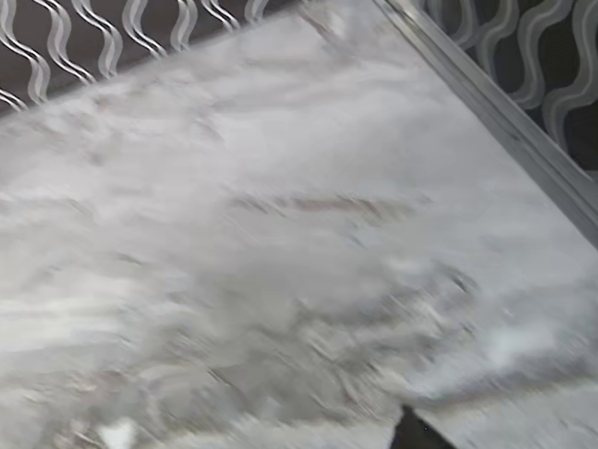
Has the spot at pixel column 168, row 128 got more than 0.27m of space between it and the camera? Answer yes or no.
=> Yes
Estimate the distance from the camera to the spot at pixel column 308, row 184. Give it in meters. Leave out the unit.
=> 0.381
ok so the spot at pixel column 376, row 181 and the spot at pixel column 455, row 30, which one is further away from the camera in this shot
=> spot at pixel column 455, row 30
